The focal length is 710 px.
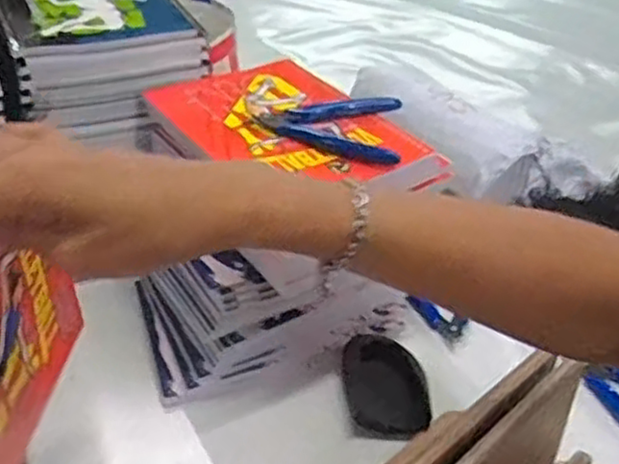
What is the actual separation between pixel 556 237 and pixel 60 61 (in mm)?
396

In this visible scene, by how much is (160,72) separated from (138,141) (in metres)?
0.061

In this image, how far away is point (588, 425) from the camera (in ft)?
1.787

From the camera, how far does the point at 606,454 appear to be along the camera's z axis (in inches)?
20.80

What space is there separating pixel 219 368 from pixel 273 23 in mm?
794

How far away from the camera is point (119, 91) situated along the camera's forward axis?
1.871ft

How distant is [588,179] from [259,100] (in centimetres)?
39.6

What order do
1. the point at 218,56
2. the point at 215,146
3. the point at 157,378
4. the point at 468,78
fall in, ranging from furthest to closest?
the point at 468,78
the point at 218,56
the point at 157,378
the point at 215,146

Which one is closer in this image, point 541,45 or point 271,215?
point 271,215

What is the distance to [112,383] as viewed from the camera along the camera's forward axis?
586mm

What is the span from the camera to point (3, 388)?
356 mm

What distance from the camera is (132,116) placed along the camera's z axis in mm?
582

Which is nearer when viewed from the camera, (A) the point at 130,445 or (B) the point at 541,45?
(A) the point at 130,445

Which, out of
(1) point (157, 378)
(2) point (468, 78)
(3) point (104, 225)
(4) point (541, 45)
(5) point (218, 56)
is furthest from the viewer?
(4) point (541, 45)

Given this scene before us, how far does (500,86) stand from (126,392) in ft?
2.300

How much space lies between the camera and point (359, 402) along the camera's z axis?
0.548m

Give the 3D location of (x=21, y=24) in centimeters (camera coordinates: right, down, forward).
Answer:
(-25.8, -18.6, 62.4)

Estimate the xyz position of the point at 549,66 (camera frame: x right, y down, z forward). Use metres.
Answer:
(0.376, -0.260, 1.110)

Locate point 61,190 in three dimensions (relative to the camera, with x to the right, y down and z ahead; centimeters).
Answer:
(-10.0, -1.7, 28.2)

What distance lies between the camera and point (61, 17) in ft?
1.933

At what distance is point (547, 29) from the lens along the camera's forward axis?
123.1 centimetres

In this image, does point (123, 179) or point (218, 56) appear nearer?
point (123, 179)

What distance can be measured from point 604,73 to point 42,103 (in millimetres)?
845
